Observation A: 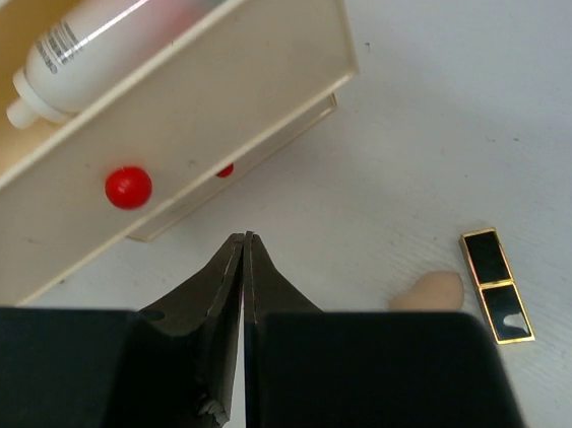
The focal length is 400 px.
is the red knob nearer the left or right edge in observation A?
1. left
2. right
1.
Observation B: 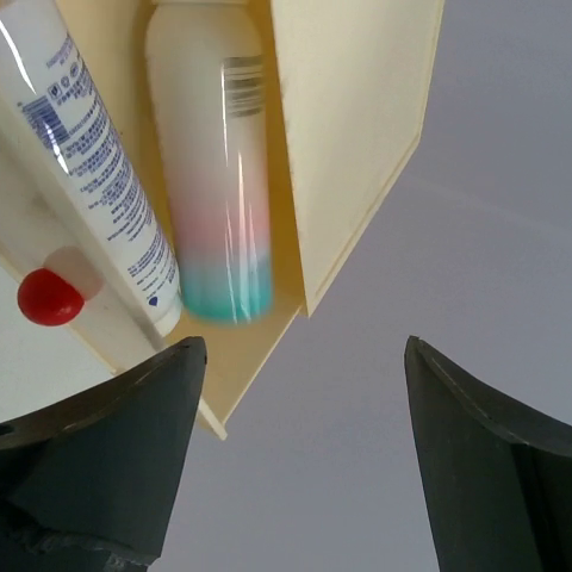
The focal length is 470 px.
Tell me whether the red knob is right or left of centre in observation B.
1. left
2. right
1.
